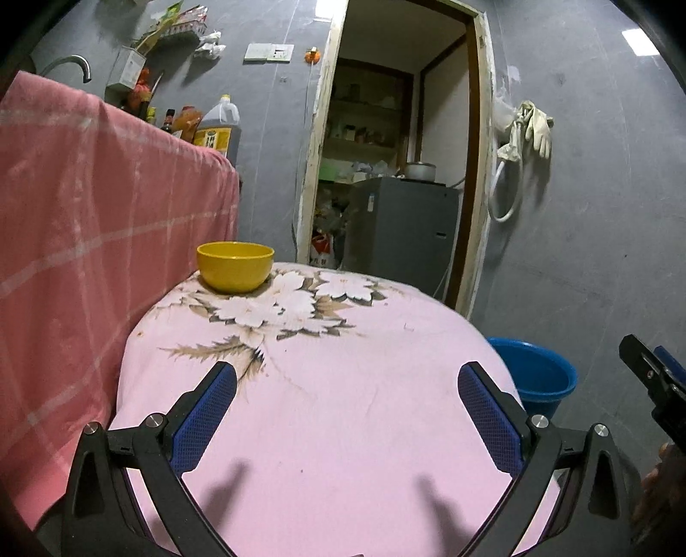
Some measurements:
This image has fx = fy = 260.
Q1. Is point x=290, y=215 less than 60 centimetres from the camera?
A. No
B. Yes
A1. A. No

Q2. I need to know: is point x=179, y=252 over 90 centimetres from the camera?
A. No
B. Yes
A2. A. No

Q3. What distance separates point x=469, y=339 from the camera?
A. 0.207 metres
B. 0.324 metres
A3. B. 0.324 metres

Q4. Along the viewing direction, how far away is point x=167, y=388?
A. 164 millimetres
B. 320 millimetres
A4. A. 164 millimetres

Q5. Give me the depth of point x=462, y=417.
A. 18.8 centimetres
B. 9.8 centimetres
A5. A. 18.8 centimetres

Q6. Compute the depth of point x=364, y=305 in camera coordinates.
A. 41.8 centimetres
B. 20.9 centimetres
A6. A. 41.8 centimetres

